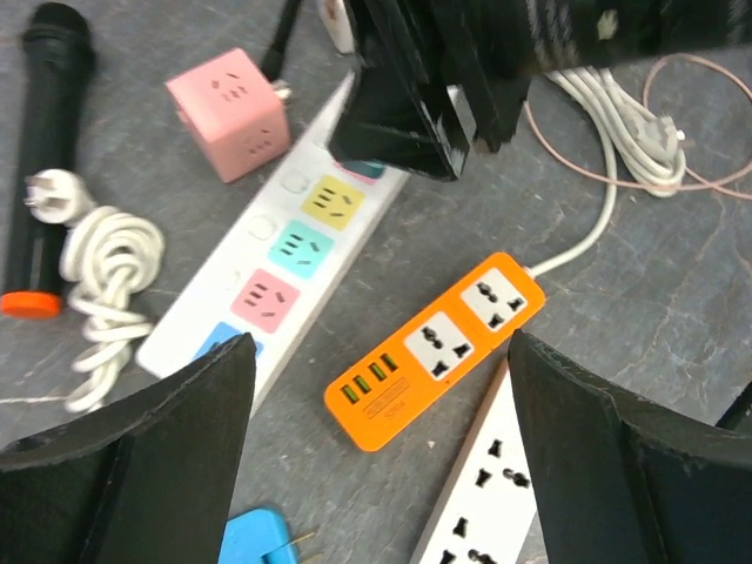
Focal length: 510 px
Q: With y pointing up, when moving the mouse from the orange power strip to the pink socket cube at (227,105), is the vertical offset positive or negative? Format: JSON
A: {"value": "positive"}
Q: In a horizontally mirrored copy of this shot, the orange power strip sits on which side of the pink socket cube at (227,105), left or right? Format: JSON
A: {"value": "left"}
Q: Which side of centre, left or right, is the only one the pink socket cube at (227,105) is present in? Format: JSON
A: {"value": "left"}
